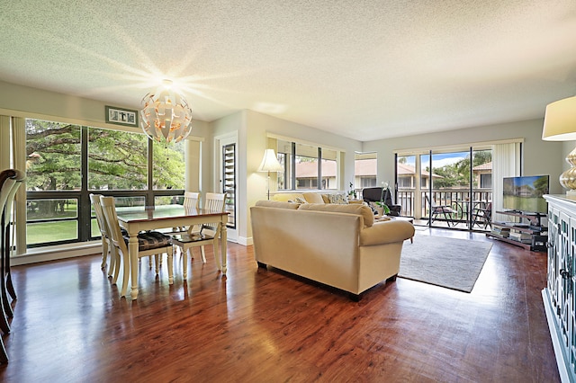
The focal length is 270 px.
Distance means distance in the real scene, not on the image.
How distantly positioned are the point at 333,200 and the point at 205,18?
436 cm

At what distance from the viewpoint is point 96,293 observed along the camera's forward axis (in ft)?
8.45

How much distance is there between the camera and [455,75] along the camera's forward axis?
3281mm

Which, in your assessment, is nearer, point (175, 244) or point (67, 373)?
point (67, 373)

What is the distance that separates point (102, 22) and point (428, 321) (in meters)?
3.55

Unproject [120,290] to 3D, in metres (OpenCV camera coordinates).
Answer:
(-1.65, 0.98, 2.64)

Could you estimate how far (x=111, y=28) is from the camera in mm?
2291

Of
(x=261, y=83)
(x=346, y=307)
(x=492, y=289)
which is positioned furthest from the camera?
(x=261, y=83)

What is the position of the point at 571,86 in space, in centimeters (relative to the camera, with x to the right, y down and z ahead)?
(375, -139, 355)

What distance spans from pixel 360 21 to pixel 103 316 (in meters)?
3.15

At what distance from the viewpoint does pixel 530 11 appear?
204cm

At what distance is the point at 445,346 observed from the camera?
1.74 metres

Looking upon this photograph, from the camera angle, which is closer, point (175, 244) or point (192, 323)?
point (192, 323)

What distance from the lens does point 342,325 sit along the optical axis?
2.02 metres

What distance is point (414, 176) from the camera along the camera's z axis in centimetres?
731

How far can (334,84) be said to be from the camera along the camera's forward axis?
3.56 meters

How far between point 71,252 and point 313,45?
4.39 meters

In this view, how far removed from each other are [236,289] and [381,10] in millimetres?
2751

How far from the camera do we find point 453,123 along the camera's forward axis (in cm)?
575

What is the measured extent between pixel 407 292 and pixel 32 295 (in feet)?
11.8

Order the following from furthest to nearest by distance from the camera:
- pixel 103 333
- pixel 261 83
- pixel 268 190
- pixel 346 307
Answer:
pixel 268 190 > pixel 261 83 > pixel 346 307 > pixel 103 333

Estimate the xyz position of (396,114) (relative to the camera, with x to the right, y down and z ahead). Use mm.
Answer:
(2052, -1456, 5078)
